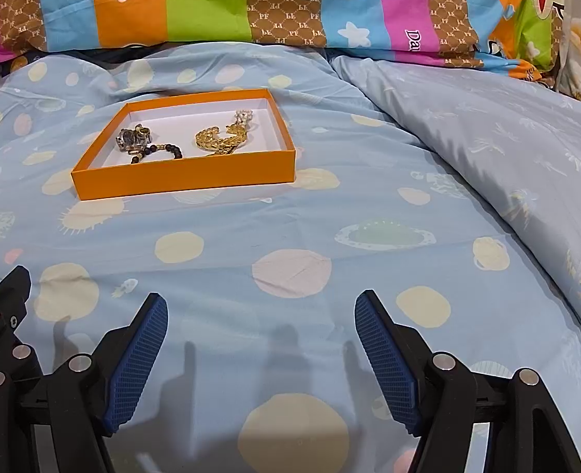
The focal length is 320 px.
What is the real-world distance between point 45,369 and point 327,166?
0.28 metres

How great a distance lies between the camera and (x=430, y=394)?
0.223 feet

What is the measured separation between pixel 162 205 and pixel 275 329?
0.15 m

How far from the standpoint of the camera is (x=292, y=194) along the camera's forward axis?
0.26 meters

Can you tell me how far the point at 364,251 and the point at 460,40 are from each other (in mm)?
647

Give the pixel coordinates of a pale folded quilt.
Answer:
(545, 180)

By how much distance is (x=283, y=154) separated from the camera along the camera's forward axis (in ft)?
0.86

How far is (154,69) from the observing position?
0.47m

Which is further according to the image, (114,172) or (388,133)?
(388,133)

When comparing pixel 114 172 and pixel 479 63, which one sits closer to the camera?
pixel 114 172

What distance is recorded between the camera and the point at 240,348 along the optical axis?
0.16 meters

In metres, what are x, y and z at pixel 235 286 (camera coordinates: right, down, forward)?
(-0.032, 0.030, 0.186)

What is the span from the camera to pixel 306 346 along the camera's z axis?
15.9cm

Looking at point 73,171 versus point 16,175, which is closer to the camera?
point 73,171

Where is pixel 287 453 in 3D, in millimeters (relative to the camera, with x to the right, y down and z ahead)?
(1, 95, 117)

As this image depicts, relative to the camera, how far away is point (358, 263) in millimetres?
205

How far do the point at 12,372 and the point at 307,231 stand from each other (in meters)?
0.20

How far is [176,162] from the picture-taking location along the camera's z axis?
24.8 cm
